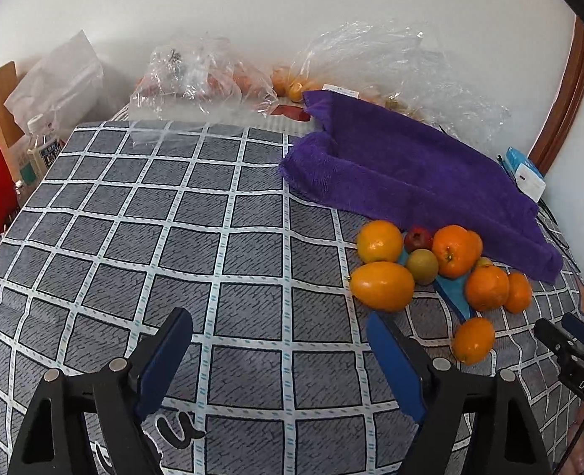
[request] Is it the case that the spot at pixel [208, 271] is closer to the camera than the spot at pixel [464, 289]?
[reply] yes
[request] which one closer to camera, the spot at pixel [104, 209] or the spot at pixel [389, 218]? Answer in a sentence.
[reply] The spot at pixel [104, 209] sits closer.
[request] If I'm looking through this camera, how far away is the spot at pixel [177, 181] (millimetres)? No need to be exact. Answer in a sentence.
[reply] It's about 197mm away.
[request] Tell me how far into the scene the spot at pixel [91, 183] sits, measured from the camera. Give it in millimetres. No need to be exact. Tell me briefly.
[reply] Roughly 176mm from the viewpoint.
[request] Find out if the spot at pixel [145, 218] is farther than 300mm from the camera
[reply] no
[request] Estimate the true distance between the spot at pixel [464, 289] and the spot at pixel [145, 218]. Give it in millimetres. No need to be exact. Tell me briefly.
[reply] ~262mm
